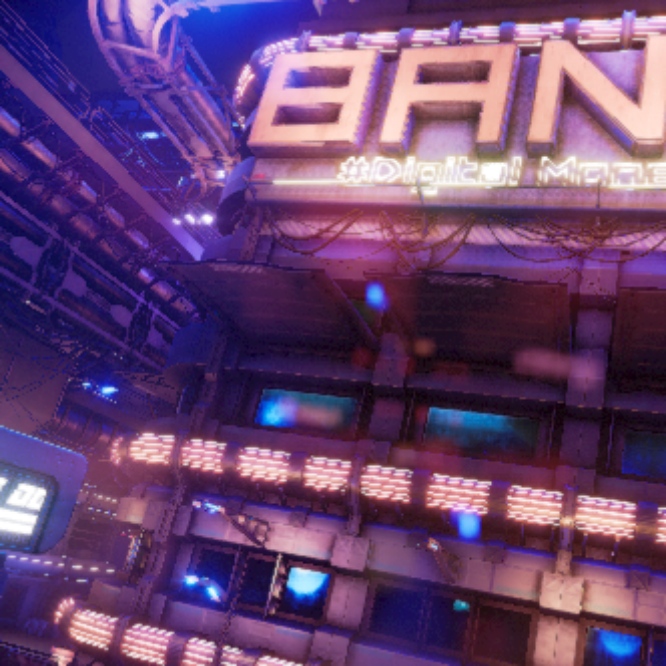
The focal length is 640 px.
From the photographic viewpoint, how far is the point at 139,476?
19805mm

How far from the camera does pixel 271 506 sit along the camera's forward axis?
54.3 feet

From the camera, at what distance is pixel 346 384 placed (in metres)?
17.5

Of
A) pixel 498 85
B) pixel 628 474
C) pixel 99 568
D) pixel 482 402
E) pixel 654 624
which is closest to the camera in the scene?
pixel 654 624

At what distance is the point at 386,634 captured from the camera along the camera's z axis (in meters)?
14.7

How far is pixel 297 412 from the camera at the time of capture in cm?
1822

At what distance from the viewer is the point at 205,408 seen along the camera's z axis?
1814 cm

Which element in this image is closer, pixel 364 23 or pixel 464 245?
pixel 464 245

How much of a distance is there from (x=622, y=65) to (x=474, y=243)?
6215 mm

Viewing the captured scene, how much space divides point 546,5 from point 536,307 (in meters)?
15.6

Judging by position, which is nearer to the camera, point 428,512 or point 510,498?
point 510,498

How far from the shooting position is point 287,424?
18175 millimetres

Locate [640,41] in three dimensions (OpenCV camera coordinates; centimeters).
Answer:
(870, -812, 1788)

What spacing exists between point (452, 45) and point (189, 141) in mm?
15229

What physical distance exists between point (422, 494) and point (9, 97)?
687 inches

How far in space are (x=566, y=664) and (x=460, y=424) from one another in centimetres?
621

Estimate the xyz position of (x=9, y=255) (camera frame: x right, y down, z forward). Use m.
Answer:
(-10.81, -2.45, 23.84)

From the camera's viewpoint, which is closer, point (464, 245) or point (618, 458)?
point (618, 458)

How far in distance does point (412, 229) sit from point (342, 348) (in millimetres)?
3960

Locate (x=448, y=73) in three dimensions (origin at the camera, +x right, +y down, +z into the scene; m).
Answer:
(3.38, -7.26, 18.70)

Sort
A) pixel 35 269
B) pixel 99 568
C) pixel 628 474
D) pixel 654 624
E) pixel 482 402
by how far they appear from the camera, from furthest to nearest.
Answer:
pixel 99 568, pixel 35 269, pixel 482 402, pixel 628 474, pixel 654 624

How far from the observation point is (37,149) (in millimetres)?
23101

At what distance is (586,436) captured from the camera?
1479cm
